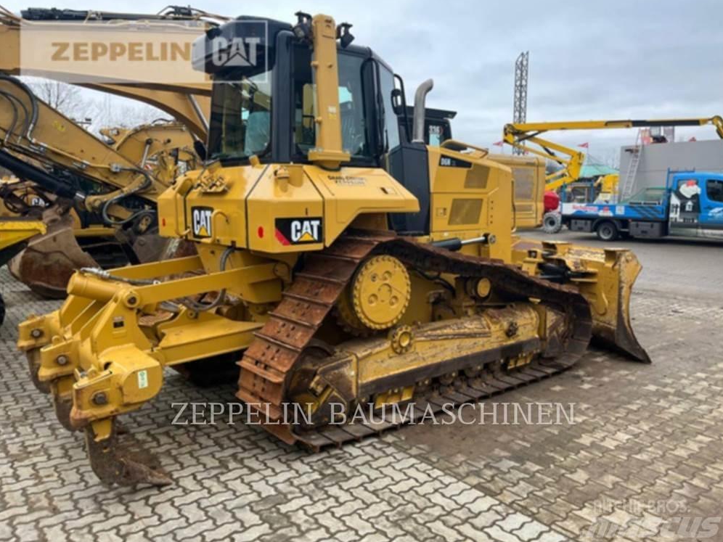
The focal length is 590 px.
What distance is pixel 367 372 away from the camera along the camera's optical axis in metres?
4.31

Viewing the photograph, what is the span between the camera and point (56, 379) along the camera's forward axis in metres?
3.91

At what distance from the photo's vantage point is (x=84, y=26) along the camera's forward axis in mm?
6008

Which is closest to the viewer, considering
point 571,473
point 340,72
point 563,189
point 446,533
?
point 446,533

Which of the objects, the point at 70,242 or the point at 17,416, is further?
the point at 70,242

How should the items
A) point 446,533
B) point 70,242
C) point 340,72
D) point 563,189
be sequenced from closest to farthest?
point 446,533 < point 340,72 < point 70,242 < point 563,189

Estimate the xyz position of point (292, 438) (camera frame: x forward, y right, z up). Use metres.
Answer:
(3.90, -0.46, -1.10)

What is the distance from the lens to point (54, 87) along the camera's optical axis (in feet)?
88.4

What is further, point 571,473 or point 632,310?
point 632,310

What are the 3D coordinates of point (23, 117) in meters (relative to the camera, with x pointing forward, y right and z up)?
(8.02, -4.58, 2.09)

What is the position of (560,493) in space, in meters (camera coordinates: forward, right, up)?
(3.49, 1.16, -1.31)

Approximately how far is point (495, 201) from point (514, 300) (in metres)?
0.99

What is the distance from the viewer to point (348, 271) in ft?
13.2

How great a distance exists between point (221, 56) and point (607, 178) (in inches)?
1001

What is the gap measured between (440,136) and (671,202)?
51.9ft

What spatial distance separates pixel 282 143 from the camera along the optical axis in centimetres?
415

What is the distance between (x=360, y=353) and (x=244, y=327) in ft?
2.88

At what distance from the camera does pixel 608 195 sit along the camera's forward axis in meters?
24.8

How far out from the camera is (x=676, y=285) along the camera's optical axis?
436 inches

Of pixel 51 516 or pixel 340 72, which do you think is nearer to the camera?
pixel 51 516

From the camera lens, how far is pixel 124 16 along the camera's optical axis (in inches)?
252

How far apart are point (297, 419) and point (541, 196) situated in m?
4.22

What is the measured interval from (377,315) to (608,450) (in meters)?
1.83
